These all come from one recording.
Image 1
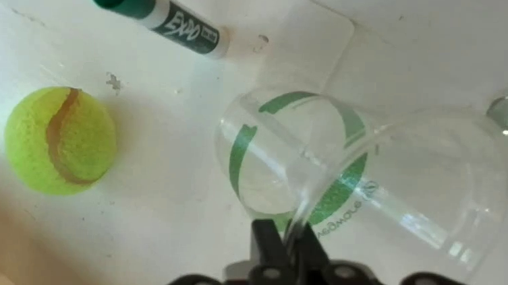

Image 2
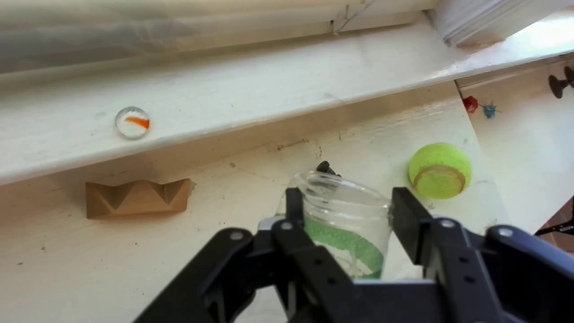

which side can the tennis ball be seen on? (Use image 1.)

Left

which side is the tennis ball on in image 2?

Right

